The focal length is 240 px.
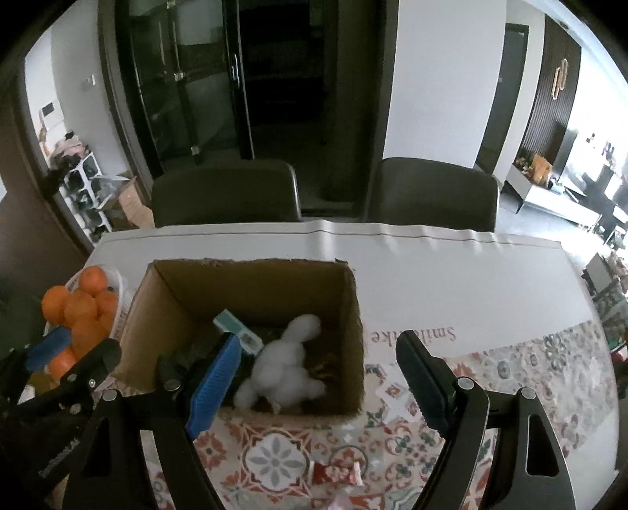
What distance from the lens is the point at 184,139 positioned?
45.24 inches

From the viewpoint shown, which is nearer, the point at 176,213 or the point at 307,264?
the point at 307,264

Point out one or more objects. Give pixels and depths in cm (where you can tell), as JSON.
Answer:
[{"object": "dark green fuzzy toy", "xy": [188, 353], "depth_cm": 26.2}, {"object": "wrapped sweet", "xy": [333, 470], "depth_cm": 21.3}, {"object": "white plush toy", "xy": [286, 368], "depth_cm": 24.1}, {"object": "open cardboard box", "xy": [251, 282], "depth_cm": 25.7}, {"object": "patterned cloth", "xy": [274, 447], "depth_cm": 24.4}, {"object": "small teal carton", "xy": [235, 329]}]

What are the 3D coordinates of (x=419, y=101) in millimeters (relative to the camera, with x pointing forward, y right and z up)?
(900, 501, 828)

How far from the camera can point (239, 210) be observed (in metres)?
0.493

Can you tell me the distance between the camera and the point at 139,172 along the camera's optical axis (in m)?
1.169

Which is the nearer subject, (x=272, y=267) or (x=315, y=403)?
(x=272, y=267)

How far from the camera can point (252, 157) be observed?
1.281 meters

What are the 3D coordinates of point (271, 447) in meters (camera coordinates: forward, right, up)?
(0.244, -0.059, -0.226)

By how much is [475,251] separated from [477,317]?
171mm

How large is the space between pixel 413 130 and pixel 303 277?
3.899 ft

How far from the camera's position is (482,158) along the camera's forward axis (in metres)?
2.263

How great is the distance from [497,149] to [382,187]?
8.826ft

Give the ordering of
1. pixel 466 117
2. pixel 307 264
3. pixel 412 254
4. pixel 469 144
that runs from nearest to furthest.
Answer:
1. pixel 307 264
2. pixel 412 254
3. pixel 466 117
4. pixel 469 144

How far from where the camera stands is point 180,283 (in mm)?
264

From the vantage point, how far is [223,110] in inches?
40.82

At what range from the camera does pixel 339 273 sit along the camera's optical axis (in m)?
0.242

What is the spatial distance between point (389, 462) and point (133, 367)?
1.062ft
